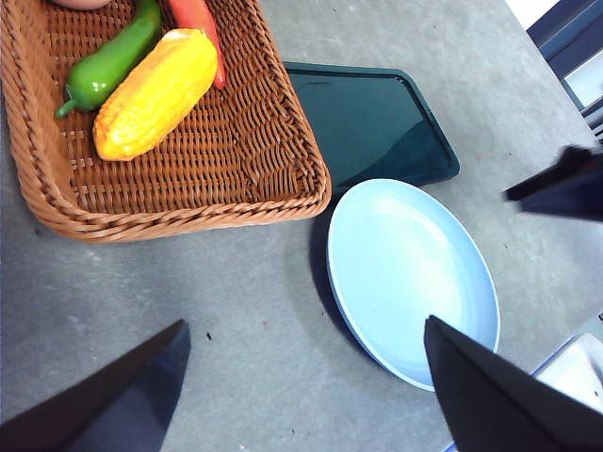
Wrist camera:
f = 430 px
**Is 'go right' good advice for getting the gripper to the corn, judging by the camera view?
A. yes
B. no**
B.

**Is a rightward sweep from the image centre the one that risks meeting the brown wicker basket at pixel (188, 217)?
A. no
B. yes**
A.

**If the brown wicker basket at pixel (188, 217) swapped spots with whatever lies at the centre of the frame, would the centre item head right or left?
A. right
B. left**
B.

